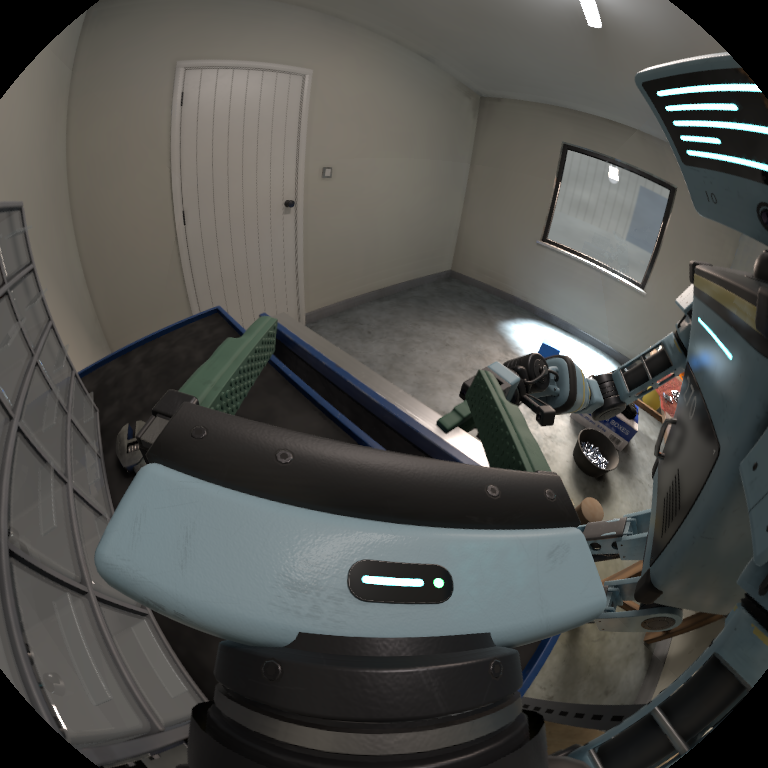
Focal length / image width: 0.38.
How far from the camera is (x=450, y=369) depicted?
2.053m

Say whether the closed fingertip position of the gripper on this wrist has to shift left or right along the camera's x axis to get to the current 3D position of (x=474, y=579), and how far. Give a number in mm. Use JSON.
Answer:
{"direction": "right", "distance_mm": 20}

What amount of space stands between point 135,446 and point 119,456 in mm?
24

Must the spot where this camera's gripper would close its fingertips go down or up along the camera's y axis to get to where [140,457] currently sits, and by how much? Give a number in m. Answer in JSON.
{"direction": "down", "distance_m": 0.090}

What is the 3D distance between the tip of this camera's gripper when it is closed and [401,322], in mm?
2437

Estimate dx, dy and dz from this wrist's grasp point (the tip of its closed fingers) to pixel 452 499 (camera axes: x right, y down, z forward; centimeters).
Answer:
(1.9, 3.9, -9.2)

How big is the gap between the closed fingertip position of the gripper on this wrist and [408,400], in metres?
0.249

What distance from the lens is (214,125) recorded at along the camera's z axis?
94.1cm

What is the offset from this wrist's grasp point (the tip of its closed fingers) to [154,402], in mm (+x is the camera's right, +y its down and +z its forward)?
(-298, 38, 142)

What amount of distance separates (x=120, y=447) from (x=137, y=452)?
0.030 meters

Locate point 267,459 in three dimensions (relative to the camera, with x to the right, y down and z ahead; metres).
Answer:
(-0.024, 0.016, 0.056)

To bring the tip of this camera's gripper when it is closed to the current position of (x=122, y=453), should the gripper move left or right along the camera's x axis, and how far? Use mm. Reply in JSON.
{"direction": "left", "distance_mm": 280}

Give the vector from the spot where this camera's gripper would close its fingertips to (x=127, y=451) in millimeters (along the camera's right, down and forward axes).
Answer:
(-276, 87, 67)

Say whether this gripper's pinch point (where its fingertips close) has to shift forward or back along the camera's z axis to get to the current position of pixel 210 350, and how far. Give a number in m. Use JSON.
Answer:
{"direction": "forward", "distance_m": 0.236}

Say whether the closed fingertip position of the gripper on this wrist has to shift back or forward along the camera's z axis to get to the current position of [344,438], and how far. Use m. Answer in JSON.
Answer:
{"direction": "forward", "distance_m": 0.143}

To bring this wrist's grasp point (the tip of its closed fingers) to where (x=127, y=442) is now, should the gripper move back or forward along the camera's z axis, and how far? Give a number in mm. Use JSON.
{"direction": "forward", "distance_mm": 73}

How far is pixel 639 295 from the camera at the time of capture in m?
2.121

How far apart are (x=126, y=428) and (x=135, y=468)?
0.063 meters

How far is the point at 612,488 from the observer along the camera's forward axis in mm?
1308

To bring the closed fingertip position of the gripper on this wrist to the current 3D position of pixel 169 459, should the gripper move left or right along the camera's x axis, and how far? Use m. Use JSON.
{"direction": "left", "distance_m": 0.041}
